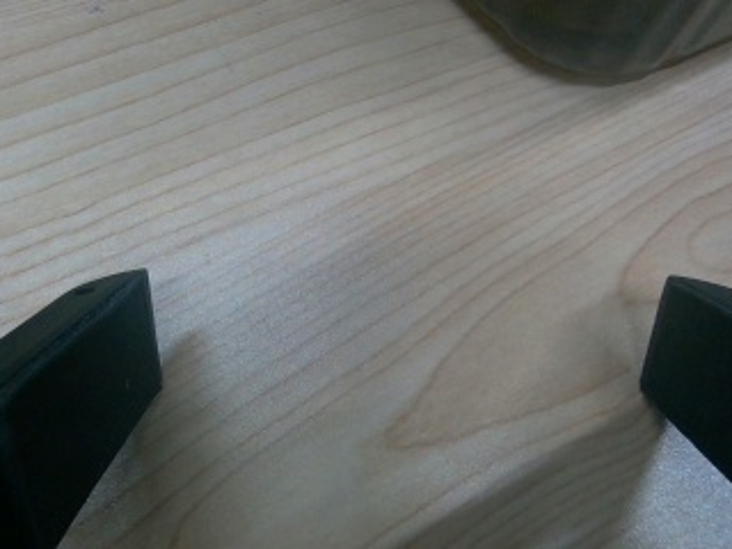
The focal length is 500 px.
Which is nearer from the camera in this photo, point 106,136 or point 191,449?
point 191,449

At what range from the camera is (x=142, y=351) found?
78 mm

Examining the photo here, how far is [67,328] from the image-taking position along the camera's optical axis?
64mm

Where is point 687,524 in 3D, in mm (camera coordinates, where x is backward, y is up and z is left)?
(-87, -44, -56)

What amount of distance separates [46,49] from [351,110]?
0.09m

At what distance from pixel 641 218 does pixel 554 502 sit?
66 millimetres

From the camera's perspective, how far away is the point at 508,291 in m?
0.11

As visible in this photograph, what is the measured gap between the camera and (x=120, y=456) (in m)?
0.09

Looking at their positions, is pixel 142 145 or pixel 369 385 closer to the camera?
pixel 369 385

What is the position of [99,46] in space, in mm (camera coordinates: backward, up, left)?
(-133, 62, 73)

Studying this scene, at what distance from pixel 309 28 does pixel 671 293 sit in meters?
0.11

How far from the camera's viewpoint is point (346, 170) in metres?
0.12

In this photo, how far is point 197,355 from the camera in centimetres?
9.8

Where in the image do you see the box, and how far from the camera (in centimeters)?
(627, 35), 12.4 centimeters

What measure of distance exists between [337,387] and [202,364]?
1.07 inches

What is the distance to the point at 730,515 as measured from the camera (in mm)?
88

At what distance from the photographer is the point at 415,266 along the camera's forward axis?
10.8 centimetres
